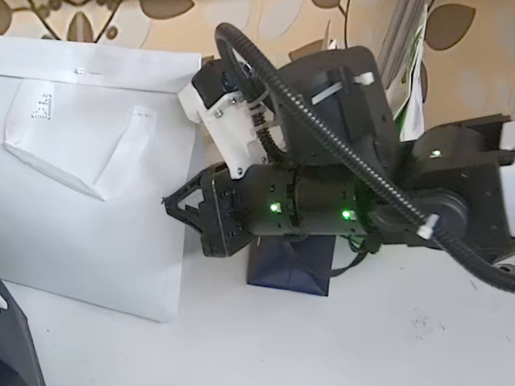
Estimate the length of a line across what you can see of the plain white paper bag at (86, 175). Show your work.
True span ≈ 26.1 cm
Opposite edges: (77, 300), (97, 45)
Span in pixels = √((97 − 77)² + (300 − 45)²) = 256 px
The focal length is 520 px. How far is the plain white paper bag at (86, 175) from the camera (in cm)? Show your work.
Distance from the camera = focal length × true span / span in pixels = 520 × 26.1 / 256 = 53.0 cm
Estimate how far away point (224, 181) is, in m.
0.44
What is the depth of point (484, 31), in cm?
82.2
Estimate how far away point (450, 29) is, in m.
0.87
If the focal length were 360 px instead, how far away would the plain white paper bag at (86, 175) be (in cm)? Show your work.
Distance from the camera = focal length × true span / span in pixels = 360 × 26.1 / 256 = 36.7 cm
